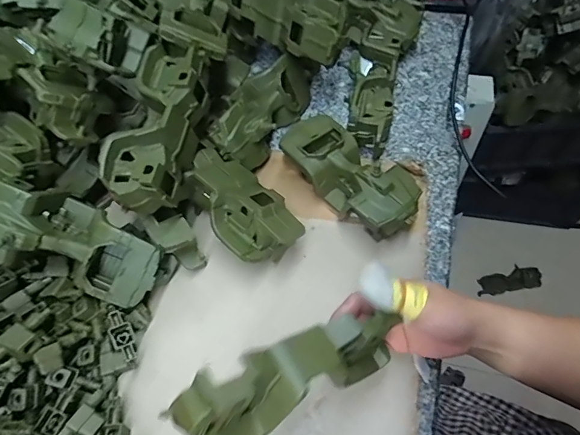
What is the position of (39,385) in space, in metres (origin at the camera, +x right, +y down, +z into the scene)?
(-0.228, 0.154, 0.382)

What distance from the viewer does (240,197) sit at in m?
0.415

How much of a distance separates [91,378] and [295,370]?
0.264 m

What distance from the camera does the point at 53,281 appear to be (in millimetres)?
428

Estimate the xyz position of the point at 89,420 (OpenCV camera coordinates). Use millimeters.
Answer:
(-178, 182, 368)

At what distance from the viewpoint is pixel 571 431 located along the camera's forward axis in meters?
0.429

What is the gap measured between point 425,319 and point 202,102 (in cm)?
32.3

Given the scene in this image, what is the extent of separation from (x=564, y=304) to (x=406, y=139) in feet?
2.957

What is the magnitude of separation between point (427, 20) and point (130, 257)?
1.921 ft

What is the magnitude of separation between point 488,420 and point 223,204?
420mm

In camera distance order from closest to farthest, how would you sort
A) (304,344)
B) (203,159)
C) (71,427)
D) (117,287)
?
1. (304,344)
2. (71,427)
3. (117,287)
4. (203,159)

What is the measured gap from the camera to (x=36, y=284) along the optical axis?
41.9cm

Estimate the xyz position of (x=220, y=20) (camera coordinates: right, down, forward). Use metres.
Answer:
(-0.092, -0.268, 0.567)

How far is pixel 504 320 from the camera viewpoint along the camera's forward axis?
32.1 centimetres

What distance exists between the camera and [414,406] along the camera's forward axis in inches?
14.31

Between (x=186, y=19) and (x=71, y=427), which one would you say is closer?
(x=71, y=427)

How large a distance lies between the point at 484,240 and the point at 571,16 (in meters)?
0.632

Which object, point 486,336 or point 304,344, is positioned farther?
point 486,336

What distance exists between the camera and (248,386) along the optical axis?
0.229 meters

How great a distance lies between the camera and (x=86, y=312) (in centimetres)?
42.0

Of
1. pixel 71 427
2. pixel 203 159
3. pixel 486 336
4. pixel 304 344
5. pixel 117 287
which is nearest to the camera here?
pixel 304 344

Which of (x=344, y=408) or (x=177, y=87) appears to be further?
(x=177, y=87)

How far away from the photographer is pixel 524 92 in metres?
0.827
